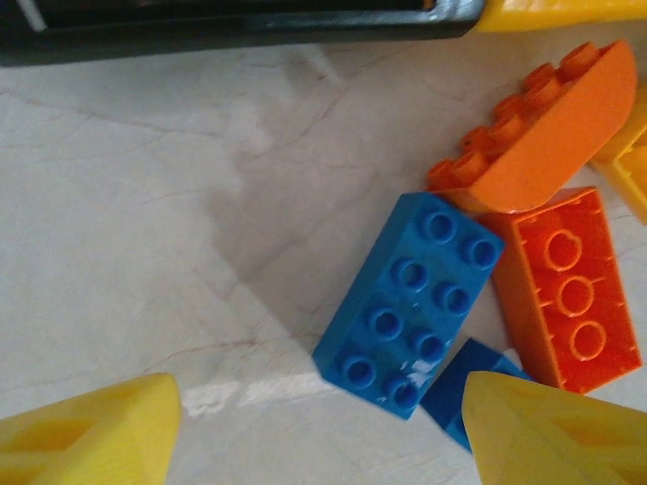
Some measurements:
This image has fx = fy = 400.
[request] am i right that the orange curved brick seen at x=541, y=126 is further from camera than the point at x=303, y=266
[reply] No.
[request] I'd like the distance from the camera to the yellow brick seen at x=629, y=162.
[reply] 126 mm.
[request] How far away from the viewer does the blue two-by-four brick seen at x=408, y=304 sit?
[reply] 118 mm.
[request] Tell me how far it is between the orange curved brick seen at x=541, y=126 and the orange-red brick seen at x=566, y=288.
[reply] 55 mm.
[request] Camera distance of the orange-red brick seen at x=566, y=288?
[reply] 129 mm.
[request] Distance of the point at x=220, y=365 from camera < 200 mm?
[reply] Yes.
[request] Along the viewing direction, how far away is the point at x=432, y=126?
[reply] 136 mm.
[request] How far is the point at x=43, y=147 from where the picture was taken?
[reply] 115 mm.
